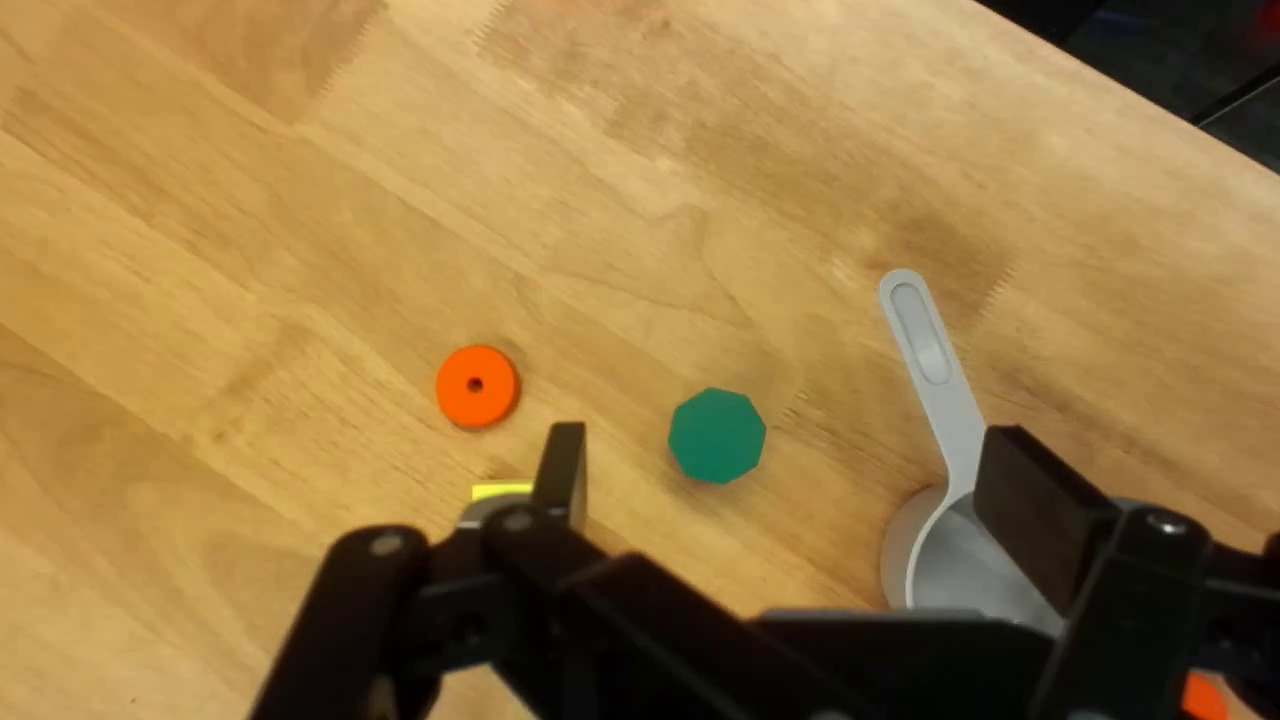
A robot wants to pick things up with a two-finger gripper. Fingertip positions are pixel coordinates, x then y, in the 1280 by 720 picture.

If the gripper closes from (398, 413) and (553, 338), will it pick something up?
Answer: Yes

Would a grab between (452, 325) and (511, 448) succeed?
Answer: Yes

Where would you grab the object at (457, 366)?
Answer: [[464, 447], [496, 325]]

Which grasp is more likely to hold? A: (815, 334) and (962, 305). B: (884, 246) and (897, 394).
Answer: A

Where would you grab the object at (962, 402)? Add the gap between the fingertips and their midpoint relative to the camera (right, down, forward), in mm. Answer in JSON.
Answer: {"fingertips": [[835, 389], [977, 340]], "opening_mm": 62, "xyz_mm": [109, 0, 303]}

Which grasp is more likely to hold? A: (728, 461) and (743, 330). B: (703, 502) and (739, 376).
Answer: B

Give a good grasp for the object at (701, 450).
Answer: [[706, 501], [716, 368]]

